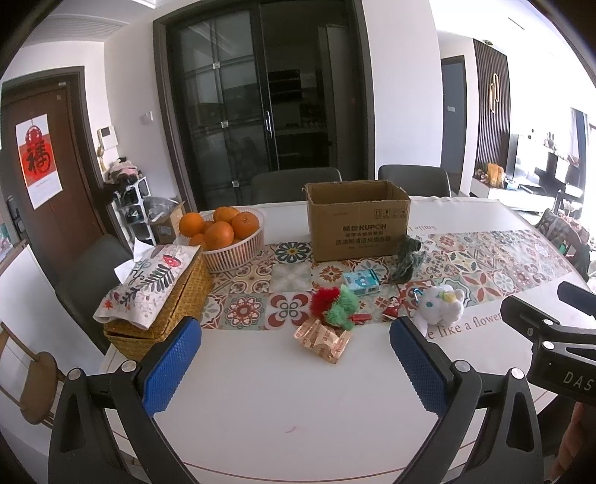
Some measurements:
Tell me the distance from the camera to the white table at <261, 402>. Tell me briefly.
Estimated at 11 inches.
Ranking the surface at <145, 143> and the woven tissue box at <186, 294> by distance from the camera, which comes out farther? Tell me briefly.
The surface at <145, 143> is more distant.
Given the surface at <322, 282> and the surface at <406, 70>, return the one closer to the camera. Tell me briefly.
Going with the surface at <322, 282>.
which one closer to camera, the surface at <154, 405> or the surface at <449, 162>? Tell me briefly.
The surface at <154, 405>, it seems.
